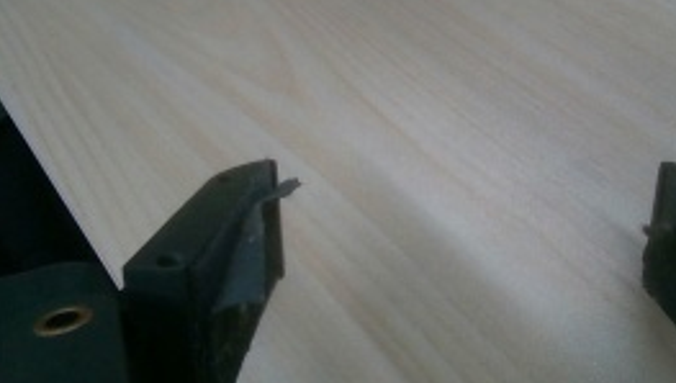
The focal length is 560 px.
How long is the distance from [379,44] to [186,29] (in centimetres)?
6.3

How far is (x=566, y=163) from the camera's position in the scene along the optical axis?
0.12 meters

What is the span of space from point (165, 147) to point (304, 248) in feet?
0.17

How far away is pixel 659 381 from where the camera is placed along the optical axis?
10.0 centimetres

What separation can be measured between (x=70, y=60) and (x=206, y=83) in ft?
0.17

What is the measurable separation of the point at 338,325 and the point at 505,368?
0.04 m

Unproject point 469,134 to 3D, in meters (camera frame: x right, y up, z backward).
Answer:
(0.032, 0.014, -0.132)

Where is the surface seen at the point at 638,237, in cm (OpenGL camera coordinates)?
(6.3, -1.0, -11.0)

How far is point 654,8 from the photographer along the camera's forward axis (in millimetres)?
129

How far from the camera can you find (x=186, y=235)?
0.07 meters

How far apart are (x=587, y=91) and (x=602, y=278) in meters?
0.05

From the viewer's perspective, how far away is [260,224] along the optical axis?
0.292 feet

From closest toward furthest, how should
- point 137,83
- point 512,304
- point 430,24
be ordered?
point 512,304 < point 430,24 < point 137,83

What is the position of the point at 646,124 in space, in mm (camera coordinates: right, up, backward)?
(70, 15, -119)

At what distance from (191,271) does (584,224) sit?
0.08 meters

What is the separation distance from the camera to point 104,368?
60 millimetres

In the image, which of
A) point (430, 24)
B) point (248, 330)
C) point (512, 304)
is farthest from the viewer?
point (430, 24)

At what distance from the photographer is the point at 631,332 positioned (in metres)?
0.10

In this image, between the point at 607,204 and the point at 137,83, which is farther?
the point at 137,83

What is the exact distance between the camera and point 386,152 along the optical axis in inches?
5.39

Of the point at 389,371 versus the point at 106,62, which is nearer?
the point at 389,371

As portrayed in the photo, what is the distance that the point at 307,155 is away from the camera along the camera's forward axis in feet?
0.47

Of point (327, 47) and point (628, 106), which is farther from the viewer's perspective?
point (327, 47)
